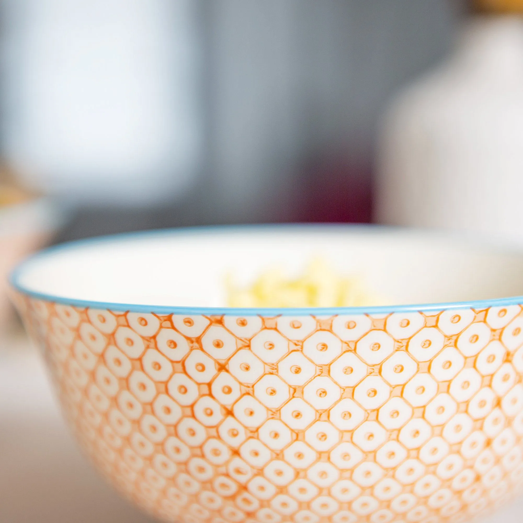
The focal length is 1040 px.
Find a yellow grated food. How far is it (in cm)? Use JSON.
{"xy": [301, 289], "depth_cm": 31.3}
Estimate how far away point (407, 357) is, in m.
0.238
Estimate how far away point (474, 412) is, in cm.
24.6
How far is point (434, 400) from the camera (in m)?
0.243
